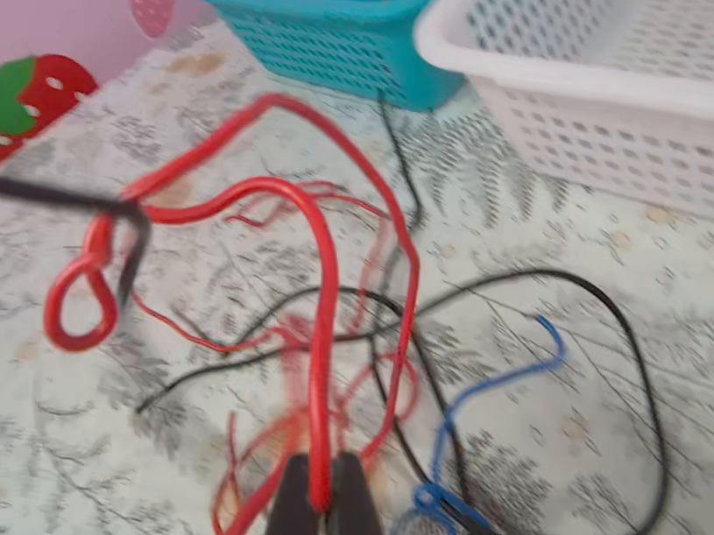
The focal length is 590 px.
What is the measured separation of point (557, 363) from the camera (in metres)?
0.28

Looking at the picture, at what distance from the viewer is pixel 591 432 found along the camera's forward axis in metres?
0.26

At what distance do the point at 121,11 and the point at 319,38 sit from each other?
391mm

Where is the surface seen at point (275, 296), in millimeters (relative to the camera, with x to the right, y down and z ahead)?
(-49, 14, 359)

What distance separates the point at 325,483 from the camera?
0.09 metres

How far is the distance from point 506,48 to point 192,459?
0.27 metres

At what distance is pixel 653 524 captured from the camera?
240 mm

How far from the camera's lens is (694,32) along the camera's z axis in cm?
36.9

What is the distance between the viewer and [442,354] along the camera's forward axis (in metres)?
0.30

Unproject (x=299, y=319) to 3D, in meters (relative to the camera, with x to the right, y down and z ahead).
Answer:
(-0.034, 0.025, 0.344)

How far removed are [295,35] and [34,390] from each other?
28.0 cm

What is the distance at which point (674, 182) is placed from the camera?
0.28 m

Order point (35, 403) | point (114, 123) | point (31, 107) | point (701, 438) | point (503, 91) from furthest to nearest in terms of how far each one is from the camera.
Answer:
point (31, 107)
point (114, 123)
point (35, 403)
point (503, 91)
point (701, 438)

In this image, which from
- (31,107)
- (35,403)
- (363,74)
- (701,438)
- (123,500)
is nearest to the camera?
(701,438)

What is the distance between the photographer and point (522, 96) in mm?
275

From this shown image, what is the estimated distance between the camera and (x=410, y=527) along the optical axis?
0.26 metres

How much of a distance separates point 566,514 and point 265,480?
130 mm

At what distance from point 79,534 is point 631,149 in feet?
1.03

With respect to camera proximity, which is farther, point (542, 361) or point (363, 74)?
point (363, 74)

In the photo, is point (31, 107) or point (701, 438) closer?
point (701, 438)

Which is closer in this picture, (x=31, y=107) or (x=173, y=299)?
(x=173, y=299)

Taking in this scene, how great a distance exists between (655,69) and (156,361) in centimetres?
34.6

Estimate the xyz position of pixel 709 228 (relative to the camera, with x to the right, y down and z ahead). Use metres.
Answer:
(0.171, -0.020, 0.298)
